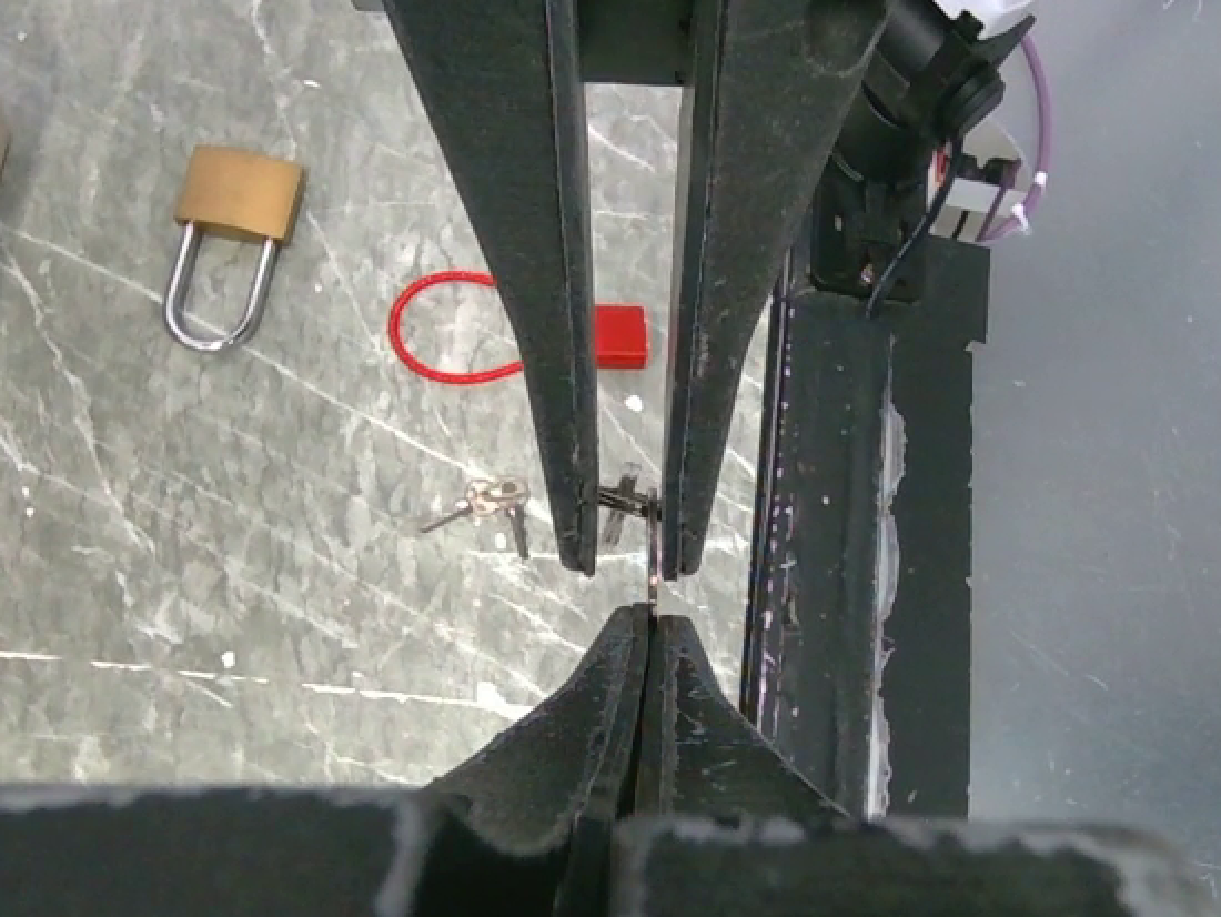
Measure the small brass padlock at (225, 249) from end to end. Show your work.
Real size ≈ 11.3 cm
Endpoints: (198, 350), (252, 151)
Size in the image = √((252 − 198)² + (350 − 151)²) = 206 px
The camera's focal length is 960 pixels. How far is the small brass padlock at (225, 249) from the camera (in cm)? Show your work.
Depth = focal length × real size / size in the image = 960 × 11.3 / 206 = 52.7 cm
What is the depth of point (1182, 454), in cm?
58.8
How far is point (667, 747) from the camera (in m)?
0.090
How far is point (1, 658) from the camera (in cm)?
44.7
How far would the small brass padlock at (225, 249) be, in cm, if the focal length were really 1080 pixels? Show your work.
Depth = focal length × real size / size in the image = 1080 × 11.3 / 206 = 59.2 cm
